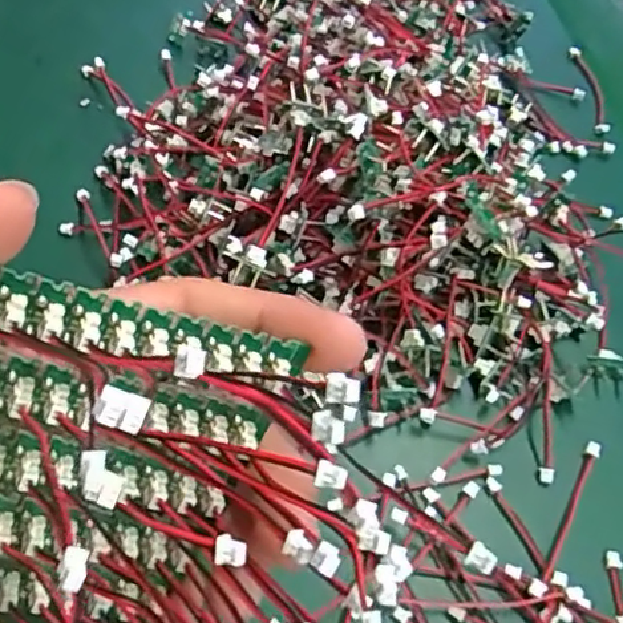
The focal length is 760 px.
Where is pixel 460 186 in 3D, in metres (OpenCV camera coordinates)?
(0.051, -0.044, 0.269)

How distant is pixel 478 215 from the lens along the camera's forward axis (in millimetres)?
263

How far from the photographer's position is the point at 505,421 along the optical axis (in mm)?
272

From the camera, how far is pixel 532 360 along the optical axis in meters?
0.282

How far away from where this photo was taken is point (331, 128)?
0.889 feet

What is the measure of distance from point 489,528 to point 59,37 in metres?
0.282

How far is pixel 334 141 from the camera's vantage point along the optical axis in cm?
27.1

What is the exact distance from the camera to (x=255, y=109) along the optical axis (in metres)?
0.293

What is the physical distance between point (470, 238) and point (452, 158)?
2.9 centimetres

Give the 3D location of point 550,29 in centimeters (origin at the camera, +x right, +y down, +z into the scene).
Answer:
(12.5, -14.9, 40.5)

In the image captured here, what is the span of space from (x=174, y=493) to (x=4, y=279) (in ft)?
0.222

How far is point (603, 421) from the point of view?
28.3cm

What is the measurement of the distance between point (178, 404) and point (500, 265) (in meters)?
0.150

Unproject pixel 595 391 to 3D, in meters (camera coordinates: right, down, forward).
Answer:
(0.099, 0.027, 0.286)

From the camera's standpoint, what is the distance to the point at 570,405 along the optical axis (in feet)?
0.927

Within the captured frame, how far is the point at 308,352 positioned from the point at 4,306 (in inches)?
2.66

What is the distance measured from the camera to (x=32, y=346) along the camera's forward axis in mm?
148
